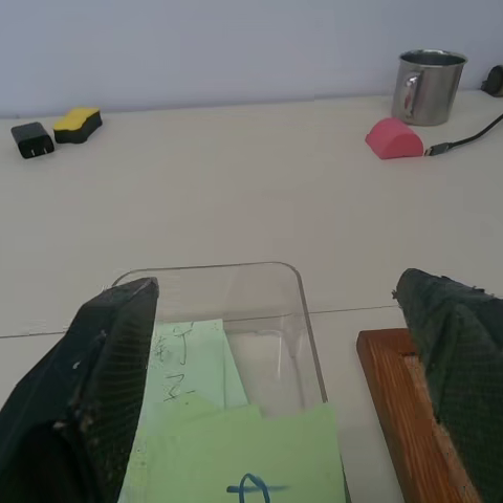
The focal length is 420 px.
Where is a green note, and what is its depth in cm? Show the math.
Location: (245, 471)
Edges: (146, 453), (339, 453)
Size in pixels = 339 − 146 = 193 px
Physical size ≈ 8.8 cm
Distance = focal length × physical size / size in pixels = 420 × 8.8 / 193 = 19.2 cm
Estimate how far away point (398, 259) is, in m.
0.306
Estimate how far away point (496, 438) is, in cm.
6.6
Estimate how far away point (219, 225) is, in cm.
34.8
